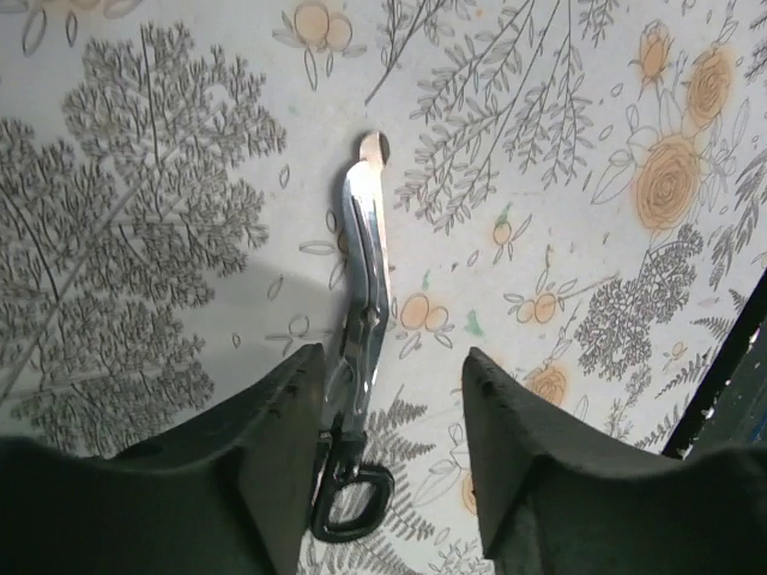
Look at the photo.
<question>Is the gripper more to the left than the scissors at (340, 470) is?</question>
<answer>No.</answer>
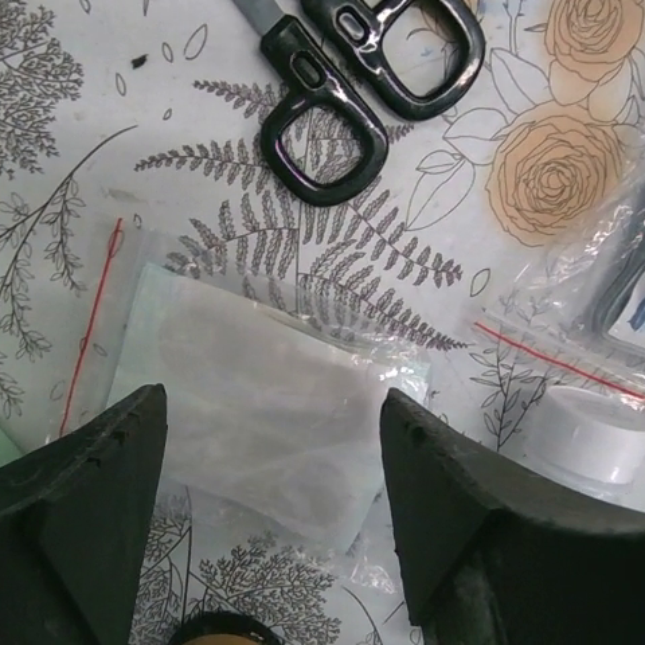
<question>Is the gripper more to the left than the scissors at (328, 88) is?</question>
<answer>Yes.</answer>
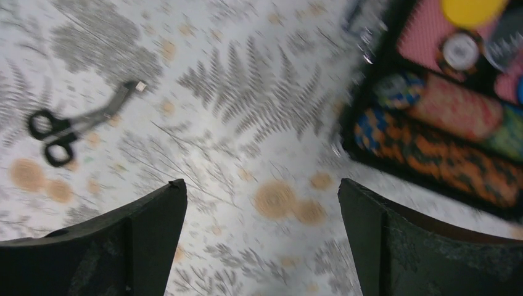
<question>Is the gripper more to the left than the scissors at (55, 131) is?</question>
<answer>No.</answer>
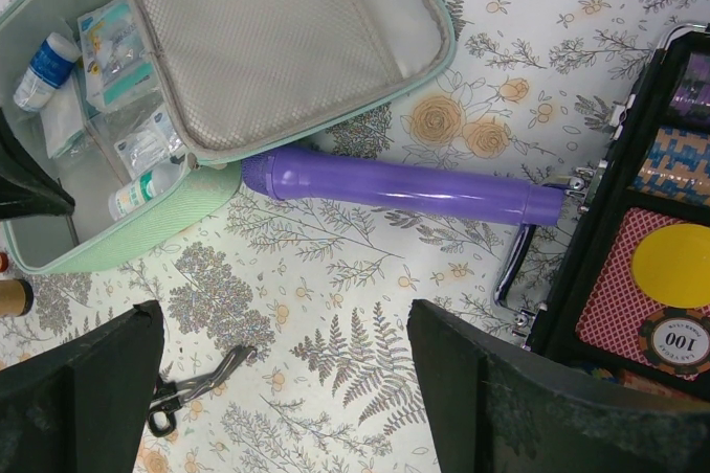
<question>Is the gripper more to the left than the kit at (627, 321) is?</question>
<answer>Yes.</answer>
